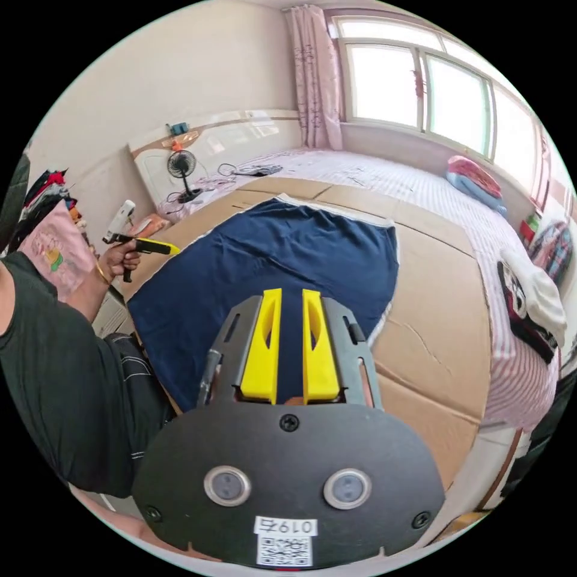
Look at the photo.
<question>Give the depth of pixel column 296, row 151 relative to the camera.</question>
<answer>about 157.5 cm</answer>
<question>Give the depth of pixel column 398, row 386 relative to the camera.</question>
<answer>about 20.3 cm</answer>
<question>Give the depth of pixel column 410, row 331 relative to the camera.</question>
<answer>about 25.3 cm</answer>
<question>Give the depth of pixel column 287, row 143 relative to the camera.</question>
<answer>about 158.7 cm</answer>
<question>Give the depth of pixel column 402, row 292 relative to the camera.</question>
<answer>about 30.5 cm</answer>
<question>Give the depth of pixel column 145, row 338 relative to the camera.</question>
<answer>about 29.6 cm</answer>
